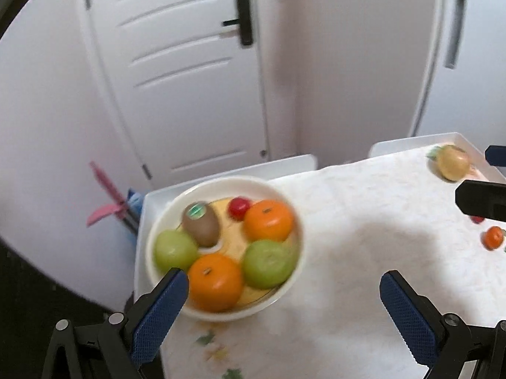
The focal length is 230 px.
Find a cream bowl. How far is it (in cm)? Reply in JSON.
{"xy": [300, 234], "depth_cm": 25.7}
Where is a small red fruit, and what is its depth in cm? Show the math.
Pixel: (237, 207)
Opposite edges: (231, 218), (244, 197)
Apparent span = sqrt((244 - 231)^2 + (218 - 197)^2) = 25 px
Physical span: about 3.1 cm
Distance = focal length * physical span / apparent span = 230 * 3.1 / 25 = 28.5 cm
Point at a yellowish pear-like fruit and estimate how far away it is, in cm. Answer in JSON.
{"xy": [452, 162], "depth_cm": 31.4}
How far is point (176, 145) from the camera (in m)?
1.115
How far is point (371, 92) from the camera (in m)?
0.555
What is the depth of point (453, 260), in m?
0.245
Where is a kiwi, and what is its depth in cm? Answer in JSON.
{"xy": [200, 220], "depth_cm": 25.6}
